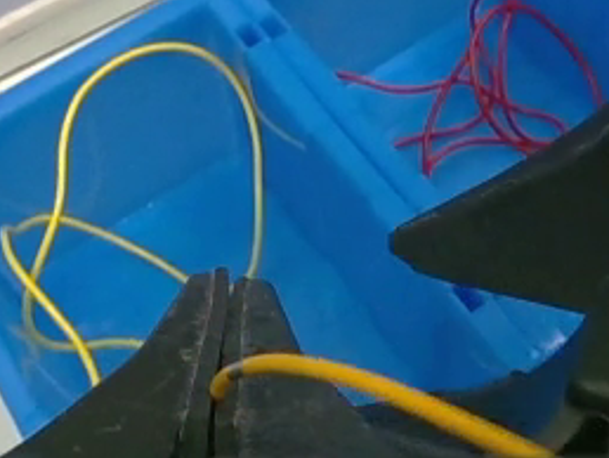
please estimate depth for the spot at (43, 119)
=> Approximately 36.1 centimeters.
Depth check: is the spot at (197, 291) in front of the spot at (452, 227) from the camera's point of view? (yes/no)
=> yes
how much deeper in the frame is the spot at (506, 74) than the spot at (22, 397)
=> About 17.6 centimeters.
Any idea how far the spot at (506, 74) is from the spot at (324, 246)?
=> It comes to 14.1 centimeters.
